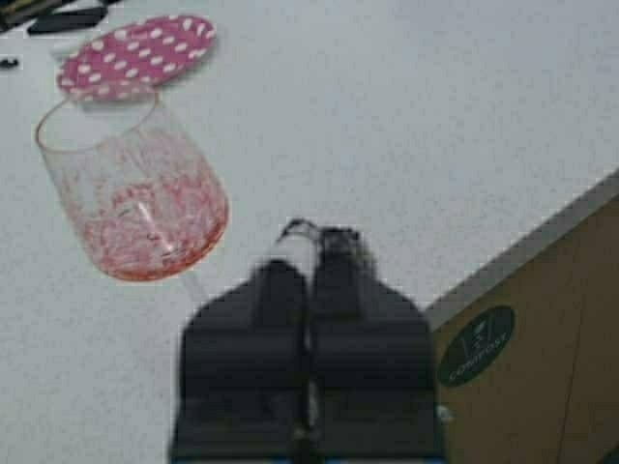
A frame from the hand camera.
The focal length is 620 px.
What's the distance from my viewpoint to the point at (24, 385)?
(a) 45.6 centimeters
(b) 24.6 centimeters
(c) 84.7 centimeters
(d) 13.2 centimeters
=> (a) 45.6 centimeters
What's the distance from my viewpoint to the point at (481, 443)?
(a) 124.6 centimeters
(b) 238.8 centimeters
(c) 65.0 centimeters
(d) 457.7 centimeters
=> (c) 65.0 centimeters
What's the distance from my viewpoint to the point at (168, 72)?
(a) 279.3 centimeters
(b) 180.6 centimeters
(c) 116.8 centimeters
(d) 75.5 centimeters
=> (d) 75.5 centimeters
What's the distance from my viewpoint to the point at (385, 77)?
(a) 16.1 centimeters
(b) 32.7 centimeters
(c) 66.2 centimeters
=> (c) 66.2 centimeters
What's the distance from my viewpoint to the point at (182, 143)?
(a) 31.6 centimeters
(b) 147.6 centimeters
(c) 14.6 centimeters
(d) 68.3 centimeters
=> (a) 31.6 centimeters
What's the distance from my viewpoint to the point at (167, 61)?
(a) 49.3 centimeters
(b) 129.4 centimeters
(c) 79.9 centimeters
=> (c) 79.9 centimeters
